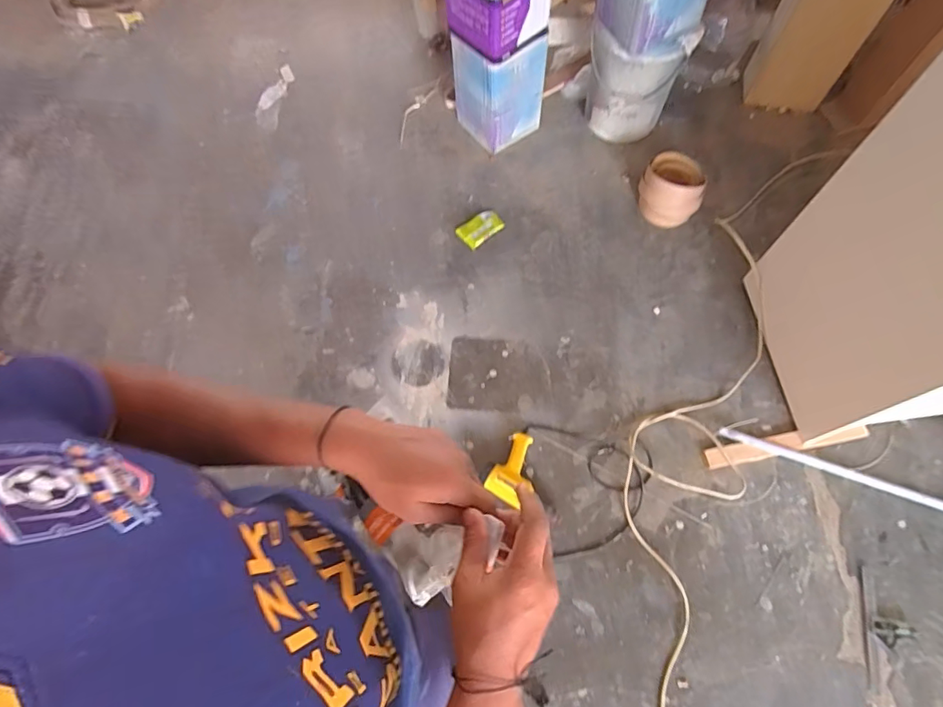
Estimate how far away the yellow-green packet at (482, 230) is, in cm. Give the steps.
Edges: (461, 242), (498, 215)
Real size ≈ 15.9 cm
Size in pixels = √((498 - 461)² + (242 - 215)²) = 46 px
Focal length ≈ 490 px
Distance from the camera = focal length · real size / size in pixels = 490 · 15.9 / 46 = 169.4 cm
